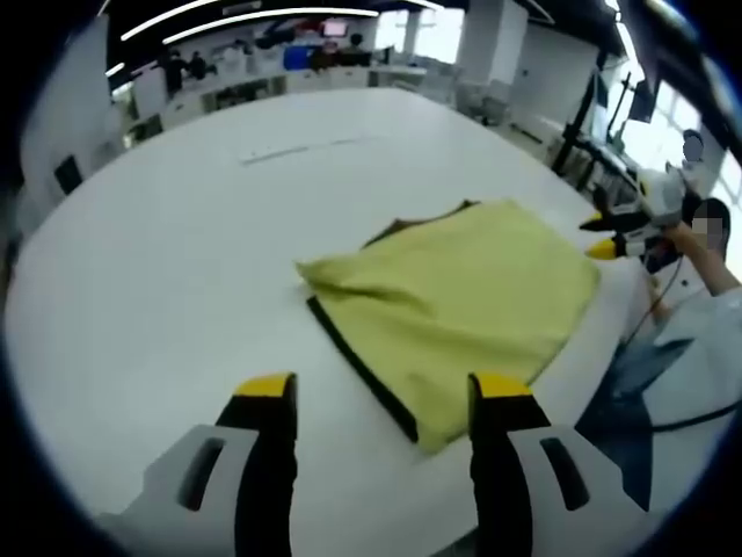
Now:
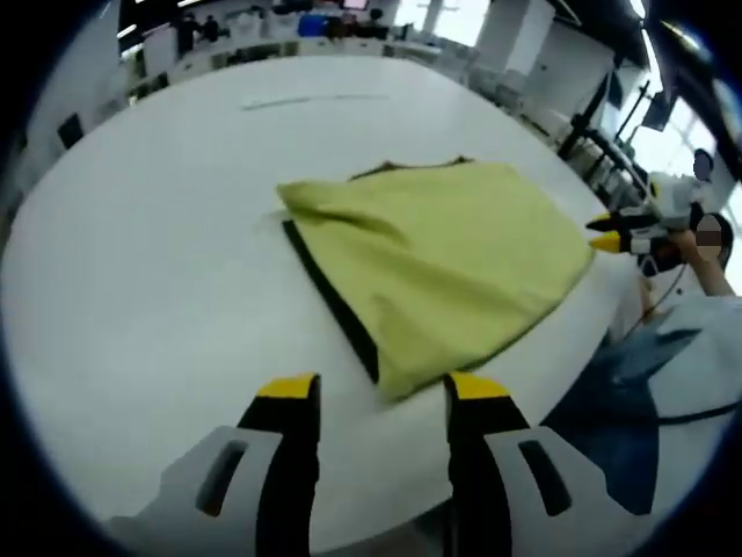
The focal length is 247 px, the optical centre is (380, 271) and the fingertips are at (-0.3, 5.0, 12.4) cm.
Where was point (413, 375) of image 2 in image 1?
[444, 433]
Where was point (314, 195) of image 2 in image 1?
[336, 272]
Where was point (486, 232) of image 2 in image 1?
[498, 283]
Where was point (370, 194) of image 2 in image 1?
[387, 262]
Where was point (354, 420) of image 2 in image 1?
[392, 471]
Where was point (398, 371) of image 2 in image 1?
[433, 432]
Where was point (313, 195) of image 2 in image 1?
[335, 272]
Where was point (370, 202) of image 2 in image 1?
[388, 271]
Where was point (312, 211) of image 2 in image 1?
[334, 288]
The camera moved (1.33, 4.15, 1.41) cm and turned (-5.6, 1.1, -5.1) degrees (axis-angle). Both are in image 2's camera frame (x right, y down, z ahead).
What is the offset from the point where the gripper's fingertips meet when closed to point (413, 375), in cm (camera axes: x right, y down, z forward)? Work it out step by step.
Same point in image 1: (444, 433)
Lens distortion: too large to triangulate
Depth ≈ 14.4 cm
Right of the camera ≈ 2.0 cm
Down from the camera ≈ 6.5 cm
From the fingertips = (right, down, depth) − fingertips = (2.0, 6.5, 14.4) − (-0.3, 5.0, 12.4) = (2.3, 1.5, 2.0) cm
Between the fingers? no
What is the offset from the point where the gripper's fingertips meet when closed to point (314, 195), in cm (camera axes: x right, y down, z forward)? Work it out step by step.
Same point in image 1: (336, 272)
Lens distortion: too large to triangulate
Depth ≈ 19.6 cm
Right of the camera ≈ -5.6 cm
Down from the camera ≈ -6.4 cm
From the fingertips = (right, down, depth) − fingertips = (-5.6, -6.4, 19.6) − (-0.3, 5.0, 12.4) = (-5.3, -11.4, 7.2) cm
Between the fingers? no
